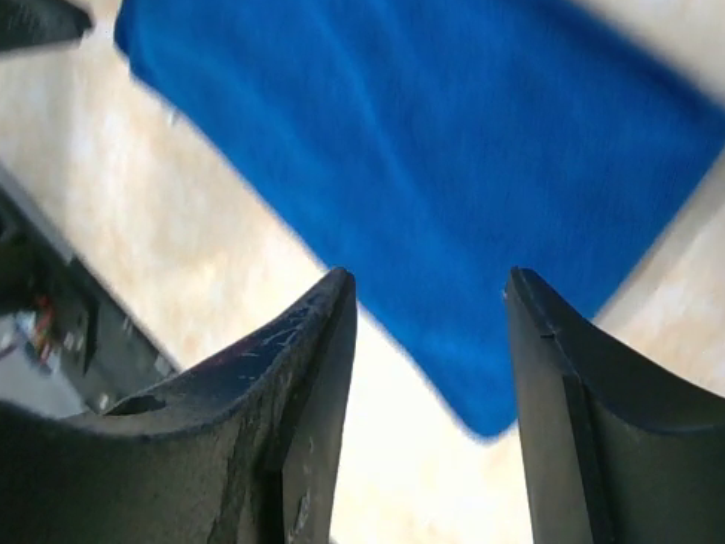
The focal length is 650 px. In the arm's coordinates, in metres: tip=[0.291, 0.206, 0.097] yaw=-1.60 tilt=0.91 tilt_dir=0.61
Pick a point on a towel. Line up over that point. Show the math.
Towel: pixel (462, 134)
Going straight down, the gripper lands at: (583, 220)
Offset right in the image ~ -0.049 m
Offset up in the image ~ 0.025 m
Image right, in the arm's axes = (cos(yaw), sin(yaw)) = (cos(-1.60), sin(-1.60)) = (-0.029, -1.000)
Image up, in the arm's axes = (-sin(yaw), cos(yaw)) = (1.000, -0.029)
Move = offset right * image right + offset up * image up = -0.049 * (-0.029, -1.000) + 0.025 * (1.000, -0.029) = (0.026, 0.048) m
Goal = tip + move = (0.291, 0.206) + (0.026, 0.048) = (0.317, 0.254) m
Length of the move = sqrt(0.026**2 + 0.048**2) = 0.055 m
Lined up to begin with (within 0.02 m)? 0.055 >= 0.02, so no
